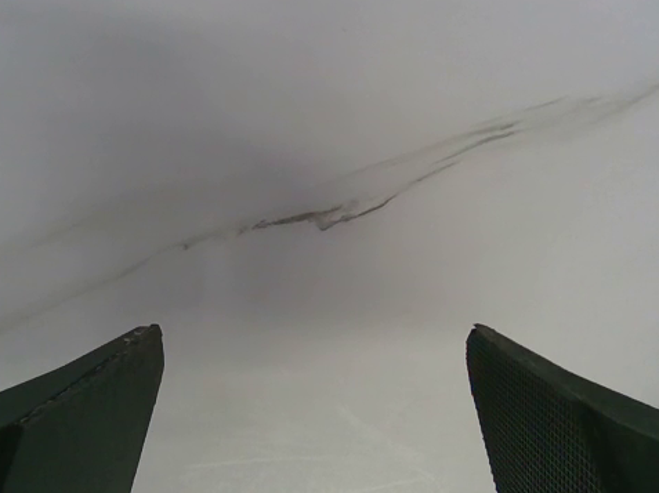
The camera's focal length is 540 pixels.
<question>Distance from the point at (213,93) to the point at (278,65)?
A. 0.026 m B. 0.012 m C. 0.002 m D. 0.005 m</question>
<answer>A.</answer>
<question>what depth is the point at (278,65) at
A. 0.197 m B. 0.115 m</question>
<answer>A.</answer>
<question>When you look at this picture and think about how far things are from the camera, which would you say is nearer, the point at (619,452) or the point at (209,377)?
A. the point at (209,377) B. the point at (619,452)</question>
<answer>B.</answer>
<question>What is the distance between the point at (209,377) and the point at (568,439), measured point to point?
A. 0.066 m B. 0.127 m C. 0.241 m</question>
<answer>B.</answer>
